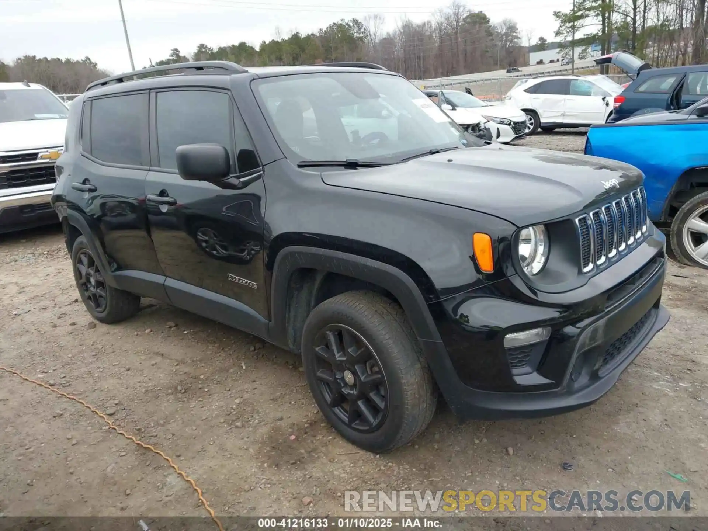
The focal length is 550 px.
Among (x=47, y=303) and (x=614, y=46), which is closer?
(x=47, y=303)

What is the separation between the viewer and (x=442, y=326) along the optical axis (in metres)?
2.25

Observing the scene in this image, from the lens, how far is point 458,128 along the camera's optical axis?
3846 millimetres

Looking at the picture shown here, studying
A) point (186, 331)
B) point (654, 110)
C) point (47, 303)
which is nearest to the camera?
point (186, 331)

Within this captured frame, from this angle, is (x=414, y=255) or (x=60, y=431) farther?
(x=60, y=431)

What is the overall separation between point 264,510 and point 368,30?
7251 cm

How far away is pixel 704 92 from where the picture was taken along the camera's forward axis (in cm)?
953

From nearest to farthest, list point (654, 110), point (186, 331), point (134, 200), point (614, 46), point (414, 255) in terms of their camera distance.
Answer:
point (414, 255) < point (134, 200) < point (186, 331) < point (654, 110) < point (614, 46)

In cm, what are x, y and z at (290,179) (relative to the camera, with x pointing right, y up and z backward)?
(-32, 44, -278)

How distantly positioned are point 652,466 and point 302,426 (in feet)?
5.75

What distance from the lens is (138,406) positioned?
11.2 feet

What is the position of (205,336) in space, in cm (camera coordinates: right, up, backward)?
(-116, -56, -430)

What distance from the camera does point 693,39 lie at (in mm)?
23422

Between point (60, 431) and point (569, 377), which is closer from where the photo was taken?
point (569, 377)

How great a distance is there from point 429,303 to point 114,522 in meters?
1.74

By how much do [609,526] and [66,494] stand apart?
8.19 ft

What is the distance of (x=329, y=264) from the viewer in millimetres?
2557

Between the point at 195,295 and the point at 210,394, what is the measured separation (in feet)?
2.08

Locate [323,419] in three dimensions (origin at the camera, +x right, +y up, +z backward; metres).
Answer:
(-0.17, -0.87, -3.10)

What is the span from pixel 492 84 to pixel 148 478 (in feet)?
107

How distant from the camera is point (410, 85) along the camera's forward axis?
157 inches

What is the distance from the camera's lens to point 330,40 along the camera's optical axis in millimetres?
65125

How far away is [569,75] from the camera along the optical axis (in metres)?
15.6
